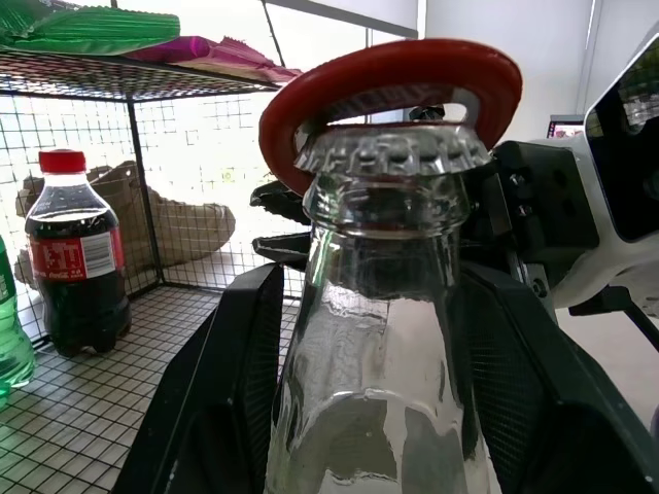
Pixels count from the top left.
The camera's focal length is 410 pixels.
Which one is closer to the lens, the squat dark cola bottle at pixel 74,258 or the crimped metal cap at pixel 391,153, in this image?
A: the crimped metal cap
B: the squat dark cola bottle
A

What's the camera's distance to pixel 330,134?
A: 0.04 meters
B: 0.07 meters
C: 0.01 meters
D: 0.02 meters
B

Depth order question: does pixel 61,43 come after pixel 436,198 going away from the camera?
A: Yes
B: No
A

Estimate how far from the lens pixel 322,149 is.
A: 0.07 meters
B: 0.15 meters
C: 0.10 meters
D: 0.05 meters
A

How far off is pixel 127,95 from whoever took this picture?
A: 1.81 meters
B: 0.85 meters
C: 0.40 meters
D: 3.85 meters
C

